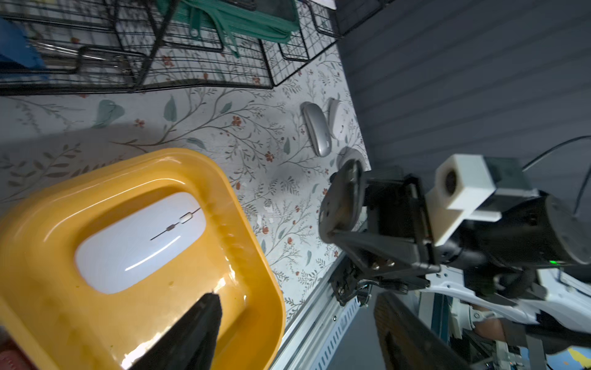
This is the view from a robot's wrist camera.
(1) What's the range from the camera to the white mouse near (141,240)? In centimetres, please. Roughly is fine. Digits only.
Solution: 19
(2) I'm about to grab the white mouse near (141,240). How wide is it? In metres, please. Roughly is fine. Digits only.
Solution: 0.06
